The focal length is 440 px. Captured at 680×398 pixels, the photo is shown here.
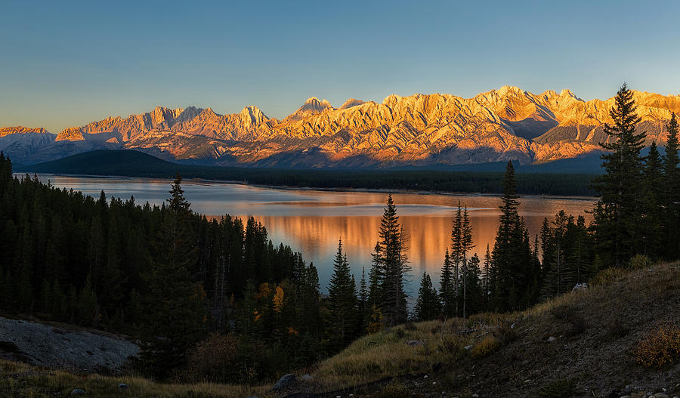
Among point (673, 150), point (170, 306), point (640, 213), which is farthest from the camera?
point (673, 150)

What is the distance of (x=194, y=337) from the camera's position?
3144 cm

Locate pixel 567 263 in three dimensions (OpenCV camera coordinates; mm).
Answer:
(24457, 6918, 47094)

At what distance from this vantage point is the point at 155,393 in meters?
13.7

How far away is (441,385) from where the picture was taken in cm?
1384

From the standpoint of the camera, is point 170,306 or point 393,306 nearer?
point 170,306

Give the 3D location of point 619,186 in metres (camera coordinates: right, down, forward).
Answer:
(26.40, -1.21, 41.34)

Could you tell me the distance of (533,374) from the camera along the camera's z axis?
12.5m

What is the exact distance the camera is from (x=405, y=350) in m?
18.5

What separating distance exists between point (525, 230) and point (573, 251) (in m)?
14.9

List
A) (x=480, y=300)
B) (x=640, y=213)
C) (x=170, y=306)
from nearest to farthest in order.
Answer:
(x=170, y=306)
(x=640, y=213)
(x=480, y=300)

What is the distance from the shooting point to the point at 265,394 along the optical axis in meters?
14.6

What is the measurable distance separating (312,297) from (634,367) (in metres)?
47.7

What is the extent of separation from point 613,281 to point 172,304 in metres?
27.7

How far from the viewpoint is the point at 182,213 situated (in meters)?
47.0

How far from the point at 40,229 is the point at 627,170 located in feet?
245

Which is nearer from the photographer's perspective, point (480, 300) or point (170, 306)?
point (170, 306)

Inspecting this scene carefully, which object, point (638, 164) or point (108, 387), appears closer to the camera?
point (108, 387)

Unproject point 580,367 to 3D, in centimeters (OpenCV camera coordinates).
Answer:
(644, 451, 1170)

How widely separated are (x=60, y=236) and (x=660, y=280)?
72373 millimetres

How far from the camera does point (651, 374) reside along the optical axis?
9.88 meters

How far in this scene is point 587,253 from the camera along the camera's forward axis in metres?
45.9

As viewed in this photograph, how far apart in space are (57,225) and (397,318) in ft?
169
